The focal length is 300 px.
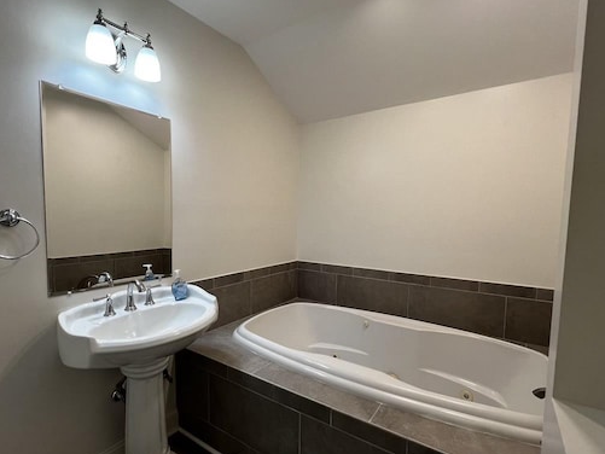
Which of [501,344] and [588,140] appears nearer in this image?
[588,140]

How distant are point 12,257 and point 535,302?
2.61 meters

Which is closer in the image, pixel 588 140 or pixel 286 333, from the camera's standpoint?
pixel 588 140

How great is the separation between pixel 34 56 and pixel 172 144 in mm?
648

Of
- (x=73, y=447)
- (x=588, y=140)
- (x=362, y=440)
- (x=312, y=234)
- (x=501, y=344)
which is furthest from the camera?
(x=312, y=234)

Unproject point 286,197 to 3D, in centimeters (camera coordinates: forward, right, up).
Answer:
(259, -14, 24)

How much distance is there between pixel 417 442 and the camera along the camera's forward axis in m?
1.02

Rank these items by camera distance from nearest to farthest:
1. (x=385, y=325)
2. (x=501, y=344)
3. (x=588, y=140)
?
(x=588, y=140), (x=501, y=344), (x=385, y=325)

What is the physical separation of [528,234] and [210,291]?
1970 mm

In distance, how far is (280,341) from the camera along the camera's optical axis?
7.36 feet

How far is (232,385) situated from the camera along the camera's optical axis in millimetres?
1464

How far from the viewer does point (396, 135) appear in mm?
2255

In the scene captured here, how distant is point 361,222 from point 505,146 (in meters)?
1.02

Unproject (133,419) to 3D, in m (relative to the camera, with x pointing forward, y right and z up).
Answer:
(1.33, -0.79, -0.90)

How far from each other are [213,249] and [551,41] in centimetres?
217

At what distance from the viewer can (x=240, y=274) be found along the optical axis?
2172 mm

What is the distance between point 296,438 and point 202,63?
2.07 meters

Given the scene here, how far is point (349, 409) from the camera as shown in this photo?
1.18 meters

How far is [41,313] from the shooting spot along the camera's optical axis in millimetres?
1209

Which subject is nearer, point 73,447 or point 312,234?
point 73,447

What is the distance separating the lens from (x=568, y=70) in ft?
5.68

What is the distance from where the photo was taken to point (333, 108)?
2413 millimetres

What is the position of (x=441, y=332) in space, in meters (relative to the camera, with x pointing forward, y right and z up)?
(1.97, 0.89, -0.69)
